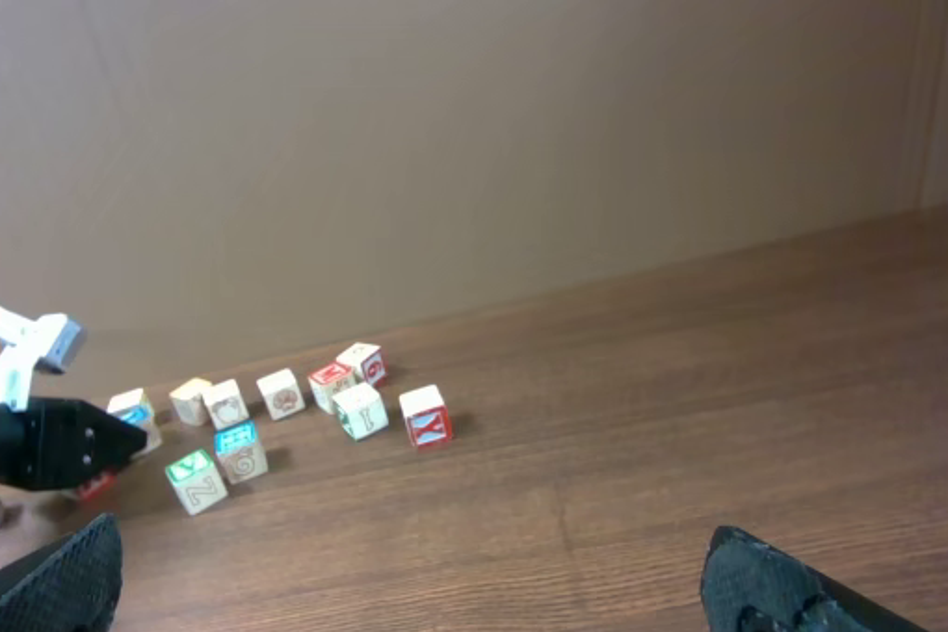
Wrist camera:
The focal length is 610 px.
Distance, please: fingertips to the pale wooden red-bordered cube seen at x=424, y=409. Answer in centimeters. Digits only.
33.8
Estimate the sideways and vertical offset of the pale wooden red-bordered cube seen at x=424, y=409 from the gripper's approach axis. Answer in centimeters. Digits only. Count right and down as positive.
[0.7, 15.8]
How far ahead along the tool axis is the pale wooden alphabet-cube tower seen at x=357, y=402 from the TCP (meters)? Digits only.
0.328
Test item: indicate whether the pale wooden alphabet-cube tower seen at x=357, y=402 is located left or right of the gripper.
left
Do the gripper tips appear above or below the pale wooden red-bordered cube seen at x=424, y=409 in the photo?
below
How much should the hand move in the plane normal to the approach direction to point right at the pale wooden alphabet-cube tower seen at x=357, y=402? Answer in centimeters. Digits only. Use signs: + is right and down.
[-4.4, 17.0]
